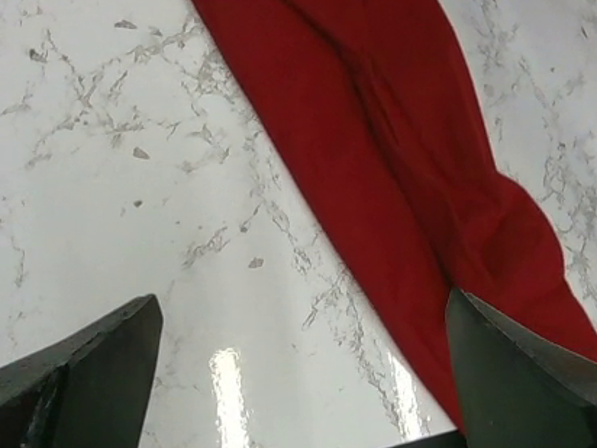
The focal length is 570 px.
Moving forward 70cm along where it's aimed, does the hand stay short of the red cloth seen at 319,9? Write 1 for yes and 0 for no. 0
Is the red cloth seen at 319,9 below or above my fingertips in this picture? above
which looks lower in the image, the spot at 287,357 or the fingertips the spot at 287,357
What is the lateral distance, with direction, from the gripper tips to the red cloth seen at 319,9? 0.5in to the right
